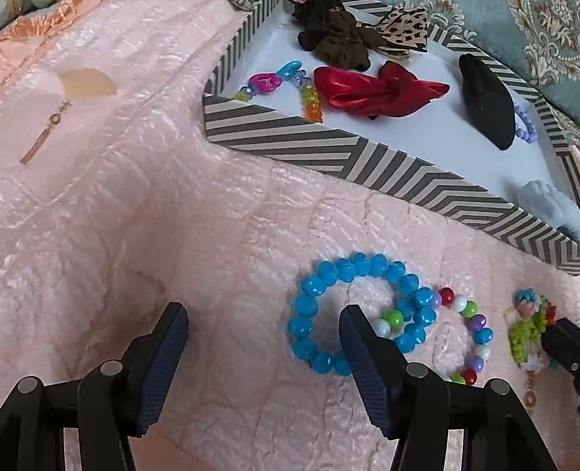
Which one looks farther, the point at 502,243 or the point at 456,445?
the point at 502,243

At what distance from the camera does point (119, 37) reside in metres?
0.200

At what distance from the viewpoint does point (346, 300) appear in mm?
133

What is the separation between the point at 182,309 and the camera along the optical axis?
10.6cm

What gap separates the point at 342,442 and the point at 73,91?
276mm

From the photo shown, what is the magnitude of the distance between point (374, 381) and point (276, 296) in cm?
6.0

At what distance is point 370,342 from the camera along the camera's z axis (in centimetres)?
9.1

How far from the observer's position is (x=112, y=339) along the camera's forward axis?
0.315 feet

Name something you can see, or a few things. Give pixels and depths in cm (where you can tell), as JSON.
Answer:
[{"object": "thin gold earring", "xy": [41, 136], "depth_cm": 14.5}, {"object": "blue bead bracelet", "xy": [317, 291]}, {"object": "multicolour bead bracelet", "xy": [473, 326]}]

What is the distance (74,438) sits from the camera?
76 millimetres

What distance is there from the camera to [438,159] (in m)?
0.191

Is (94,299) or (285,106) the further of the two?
(285,106)

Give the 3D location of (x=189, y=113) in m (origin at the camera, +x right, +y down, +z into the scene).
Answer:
(-0.054, -0.067, 0.150)

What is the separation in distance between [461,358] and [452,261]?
0.181ft

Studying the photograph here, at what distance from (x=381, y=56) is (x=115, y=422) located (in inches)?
12.03

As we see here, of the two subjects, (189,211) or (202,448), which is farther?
(189,211)

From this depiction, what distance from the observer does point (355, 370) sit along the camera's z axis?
9.7cm

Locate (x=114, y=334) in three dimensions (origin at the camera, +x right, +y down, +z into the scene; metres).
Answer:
(-0.066, 0.038, 0.097)
